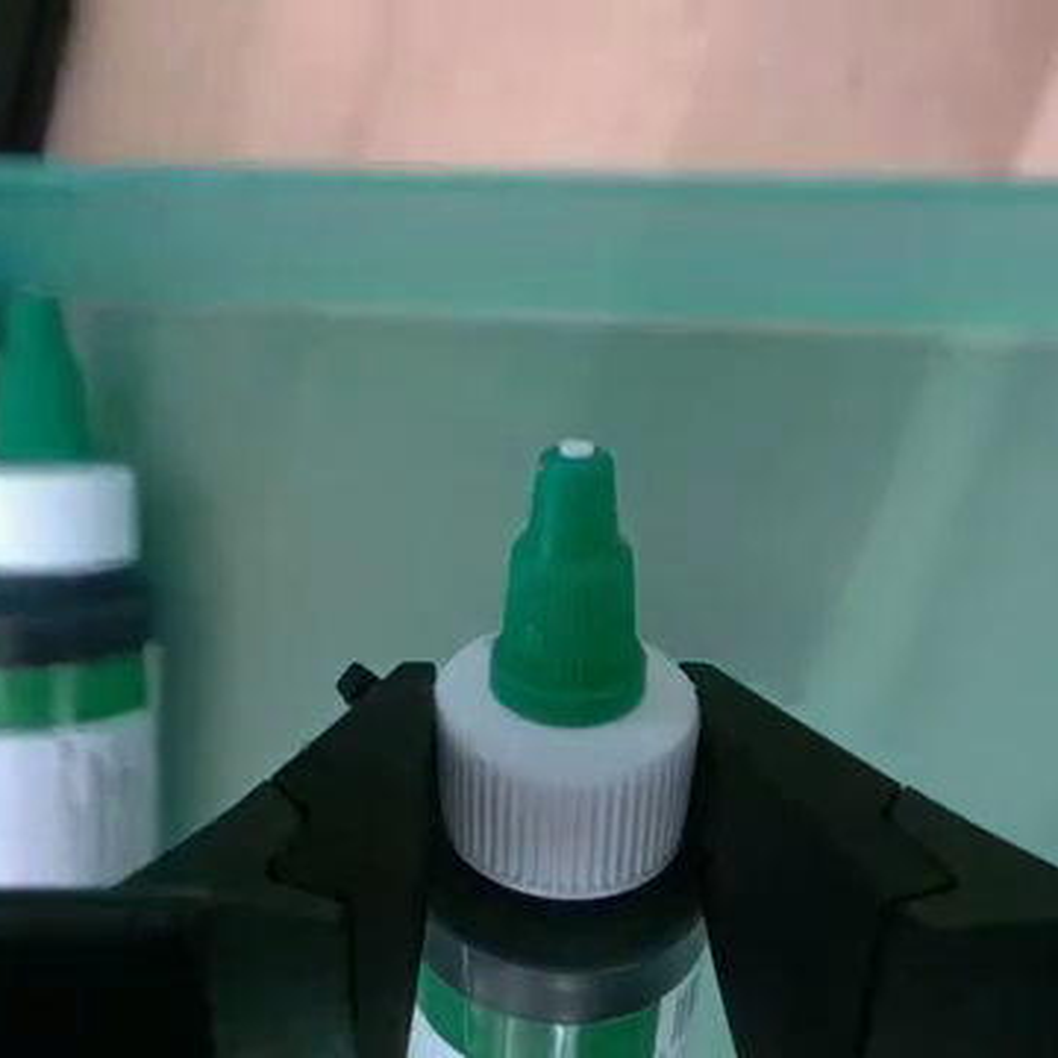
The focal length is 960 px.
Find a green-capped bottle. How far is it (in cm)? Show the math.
Location: (568, 692)
Endpoints: (440, 744), (692, 763)
Size in pixels = √((692 − 440)² + (763 − 744)²) = 253 px
Real size ≈ 2.3 cm
Distance = focal length × real size ÷ size in pixels = 960 × 2.3 ÷ 253 = 8.7 cm
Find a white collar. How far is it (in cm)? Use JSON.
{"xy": [568, 809], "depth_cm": 8.1}
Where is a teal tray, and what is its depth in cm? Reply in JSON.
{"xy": [983, 530], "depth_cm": 14.1}
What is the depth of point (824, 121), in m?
0.14
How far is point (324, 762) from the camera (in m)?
0.08
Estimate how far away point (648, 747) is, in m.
0.08
